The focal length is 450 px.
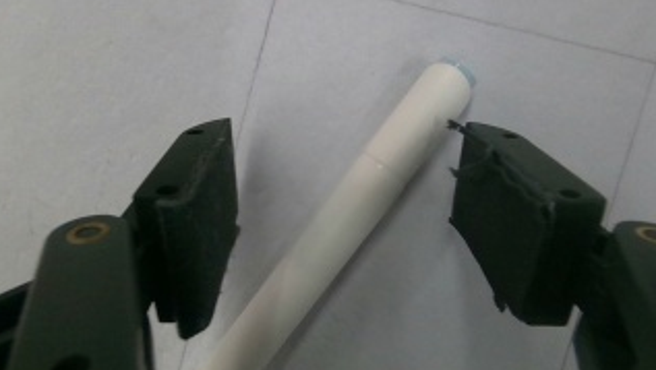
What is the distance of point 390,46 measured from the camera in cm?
11.1

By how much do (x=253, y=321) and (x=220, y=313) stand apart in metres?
0.01

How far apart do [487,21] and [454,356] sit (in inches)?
3.26

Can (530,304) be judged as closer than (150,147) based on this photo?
Yes

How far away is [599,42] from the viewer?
10.8 cm

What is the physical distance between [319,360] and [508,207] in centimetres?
6.4

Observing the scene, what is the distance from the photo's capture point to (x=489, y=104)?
110mm

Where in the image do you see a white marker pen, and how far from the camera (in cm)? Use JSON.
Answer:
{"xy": [344, 230], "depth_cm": 10.4}

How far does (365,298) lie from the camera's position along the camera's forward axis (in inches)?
4.46

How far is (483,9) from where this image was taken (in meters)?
0.11

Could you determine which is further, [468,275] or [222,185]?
[468,275]

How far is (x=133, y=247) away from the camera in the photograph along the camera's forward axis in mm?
68

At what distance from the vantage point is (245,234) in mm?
115

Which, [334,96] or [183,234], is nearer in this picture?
[183,234]

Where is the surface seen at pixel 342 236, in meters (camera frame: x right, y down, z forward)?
(0.003, 0.012, 0.104)

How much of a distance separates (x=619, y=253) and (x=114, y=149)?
0.11 metres

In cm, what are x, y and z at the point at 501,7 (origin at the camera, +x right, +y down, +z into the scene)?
(4.2, -4.3, 11.0)

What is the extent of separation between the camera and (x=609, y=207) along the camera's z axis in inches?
4.30
